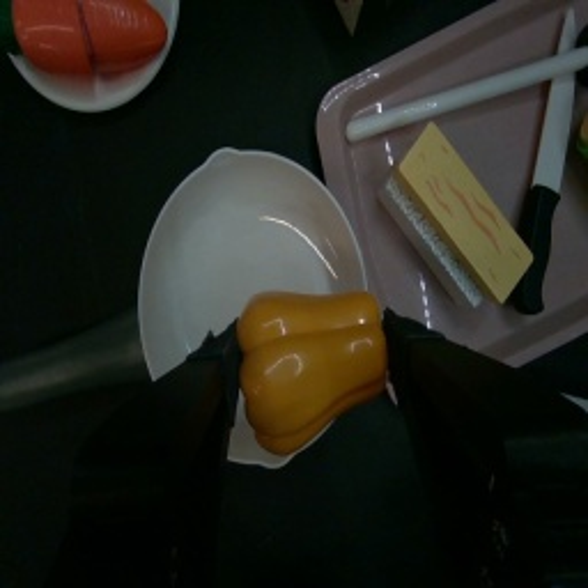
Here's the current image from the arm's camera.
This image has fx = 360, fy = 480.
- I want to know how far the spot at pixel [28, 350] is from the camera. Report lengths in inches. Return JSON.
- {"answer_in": 8}
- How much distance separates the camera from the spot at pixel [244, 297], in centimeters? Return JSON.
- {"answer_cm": 21}
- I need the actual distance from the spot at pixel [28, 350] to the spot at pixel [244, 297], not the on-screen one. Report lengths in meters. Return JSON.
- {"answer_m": 0.13}
